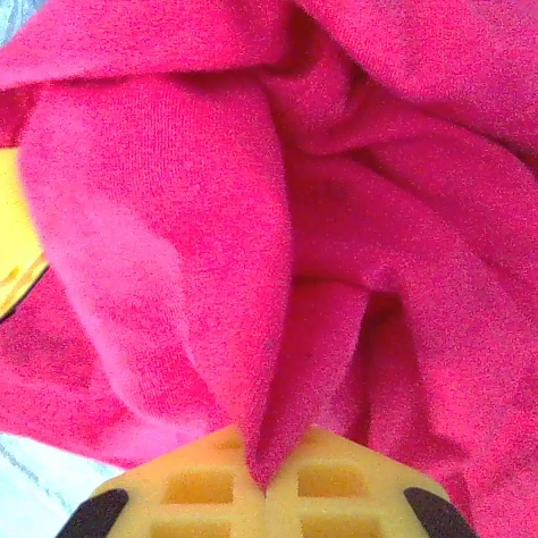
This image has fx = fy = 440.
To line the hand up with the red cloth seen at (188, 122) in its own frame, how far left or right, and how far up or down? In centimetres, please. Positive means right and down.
[-1.6, -6.1]
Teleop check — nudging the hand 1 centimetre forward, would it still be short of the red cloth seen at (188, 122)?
Yes.
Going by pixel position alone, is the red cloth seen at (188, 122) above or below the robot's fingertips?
Above.
